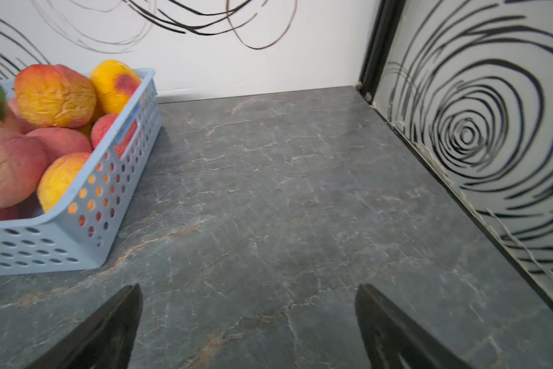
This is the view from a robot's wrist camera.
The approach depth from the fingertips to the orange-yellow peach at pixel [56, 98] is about 17.4 cm.
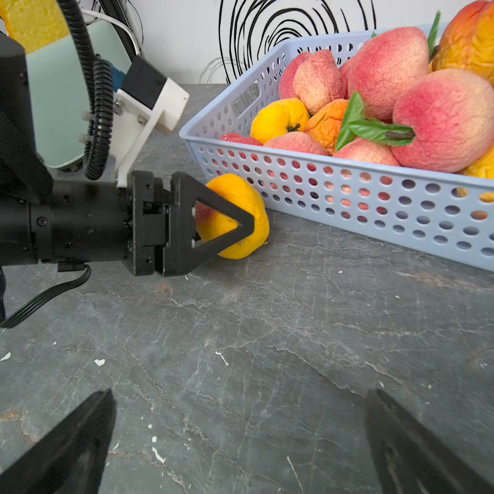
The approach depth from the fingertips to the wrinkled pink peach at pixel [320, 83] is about 29.5 cm.
